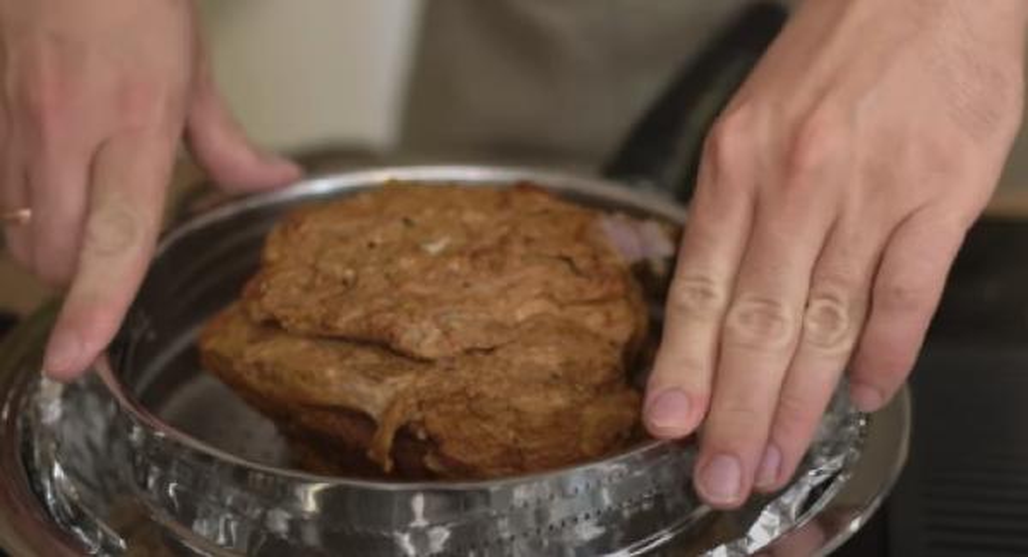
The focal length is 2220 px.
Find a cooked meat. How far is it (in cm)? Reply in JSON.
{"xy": [437, 333], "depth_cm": 72.0}
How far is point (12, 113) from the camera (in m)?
0.793
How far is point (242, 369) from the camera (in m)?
0.738
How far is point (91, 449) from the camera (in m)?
0.766
